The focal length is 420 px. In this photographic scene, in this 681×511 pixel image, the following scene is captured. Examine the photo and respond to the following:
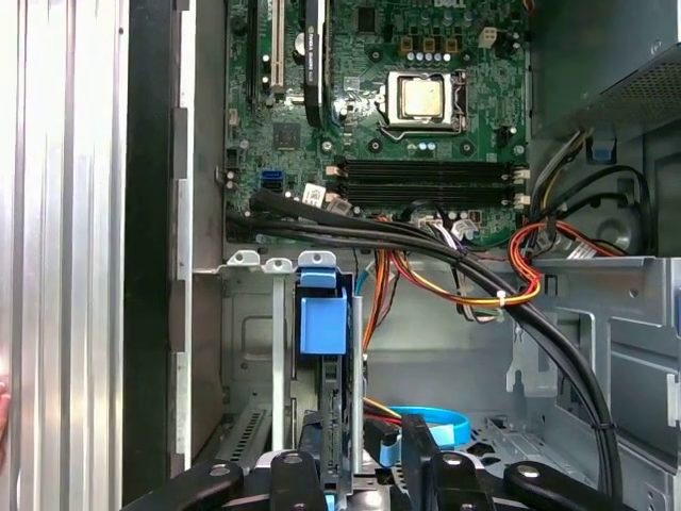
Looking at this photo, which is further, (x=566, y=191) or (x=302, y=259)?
(x=566, y=191)

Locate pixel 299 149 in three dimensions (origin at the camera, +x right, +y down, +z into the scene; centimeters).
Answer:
(-3.3, -8.9, 33.6)

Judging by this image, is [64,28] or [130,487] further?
[64,28]

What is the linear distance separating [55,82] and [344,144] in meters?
0.248

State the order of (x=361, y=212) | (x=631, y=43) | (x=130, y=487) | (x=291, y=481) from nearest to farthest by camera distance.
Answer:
(x=291, y=481)
(x=130, y=487)
(x=631, y=43)
(x=361, y=212)

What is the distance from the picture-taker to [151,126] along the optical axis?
0.179m

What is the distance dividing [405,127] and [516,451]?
256 millimetres

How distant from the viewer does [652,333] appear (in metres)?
0.208

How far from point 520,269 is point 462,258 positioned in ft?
0.168

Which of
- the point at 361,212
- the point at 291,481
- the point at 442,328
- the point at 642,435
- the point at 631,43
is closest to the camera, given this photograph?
the point at 291,481

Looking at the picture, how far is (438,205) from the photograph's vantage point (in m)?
0.317

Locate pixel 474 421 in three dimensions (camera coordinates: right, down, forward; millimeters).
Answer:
(111, 133, 348)

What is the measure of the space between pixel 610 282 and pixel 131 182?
10.13 inches

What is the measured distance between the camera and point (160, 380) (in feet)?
0.579

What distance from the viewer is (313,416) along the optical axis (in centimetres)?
20.1

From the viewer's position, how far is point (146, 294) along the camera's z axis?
0.580 ft

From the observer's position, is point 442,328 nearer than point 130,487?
No

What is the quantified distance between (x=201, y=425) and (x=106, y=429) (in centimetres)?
13.6

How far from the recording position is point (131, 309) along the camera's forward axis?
0.578 ft

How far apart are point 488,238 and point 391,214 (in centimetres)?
8.3

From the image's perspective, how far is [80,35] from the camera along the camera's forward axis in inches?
13.78

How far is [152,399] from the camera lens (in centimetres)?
17.6

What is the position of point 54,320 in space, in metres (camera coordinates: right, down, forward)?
(-0.237, 0.050, 0.345)
